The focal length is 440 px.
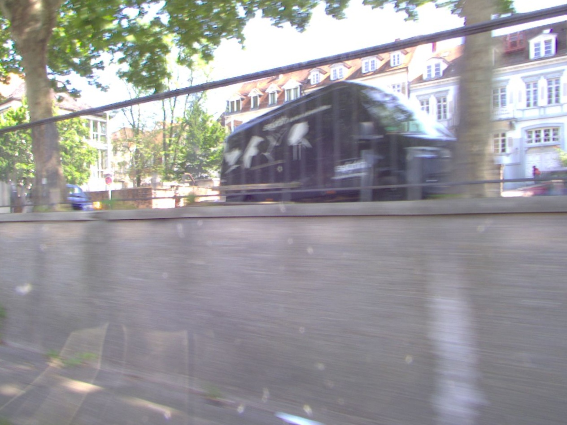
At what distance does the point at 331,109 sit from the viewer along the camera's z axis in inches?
122

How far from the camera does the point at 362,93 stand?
9.71ft

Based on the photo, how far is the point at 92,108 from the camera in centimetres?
428

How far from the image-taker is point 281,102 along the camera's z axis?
3353 mm

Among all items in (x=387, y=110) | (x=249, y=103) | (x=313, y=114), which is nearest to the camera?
(x=387, y=110)

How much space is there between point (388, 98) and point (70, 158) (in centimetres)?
331

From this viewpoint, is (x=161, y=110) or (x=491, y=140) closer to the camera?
(x=161, y=110)

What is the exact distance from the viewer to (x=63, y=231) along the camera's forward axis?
4285 mm

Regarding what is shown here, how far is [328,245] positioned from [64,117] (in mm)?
3202

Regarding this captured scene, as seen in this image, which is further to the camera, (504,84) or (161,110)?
(161,110)

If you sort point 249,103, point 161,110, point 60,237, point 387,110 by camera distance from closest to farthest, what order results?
point 387,110 < point 249,103 < point 161,110 < point 60,237

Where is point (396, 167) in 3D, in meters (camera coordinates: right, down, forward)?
(1.69, -0.65, 6.85)

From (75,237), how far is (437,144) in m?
5.08

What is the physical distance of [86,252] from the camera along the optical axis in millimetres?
4137

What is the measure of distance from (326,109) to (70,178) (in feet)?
9.53

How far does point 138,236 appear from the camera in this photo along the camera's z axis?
3799mm

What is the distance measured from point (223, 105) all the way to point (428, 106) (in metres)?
1.59

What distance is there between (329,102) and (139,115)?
1.87m

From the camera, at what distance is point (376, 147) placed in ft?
23.9

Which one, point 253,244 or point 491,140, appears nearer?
point 253,244

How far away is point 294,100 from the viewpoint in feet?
10.8

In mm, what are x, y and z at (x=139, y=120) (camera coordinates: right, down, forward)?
(-1342, -826, 4018)

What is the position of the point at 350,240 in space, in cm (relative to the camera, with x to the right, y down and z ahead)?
(43, 18, 292)
